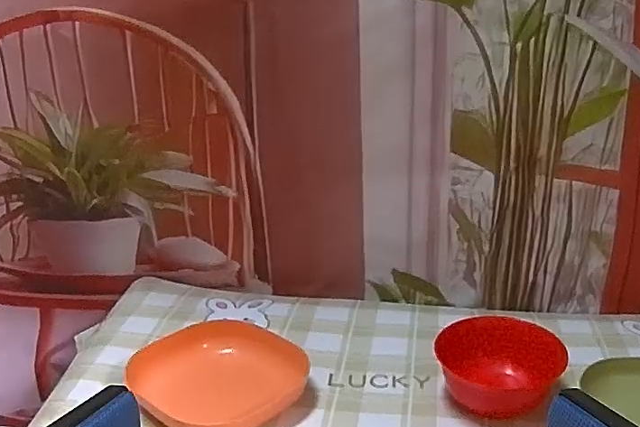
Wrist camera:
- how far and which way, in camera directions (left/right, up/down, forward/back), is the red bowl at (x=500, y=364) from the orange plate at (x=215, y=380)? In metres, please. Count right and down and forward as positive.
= (0.254, -0.012, 0.008)
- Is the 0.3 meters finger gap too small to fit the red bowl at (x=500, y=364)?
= No.
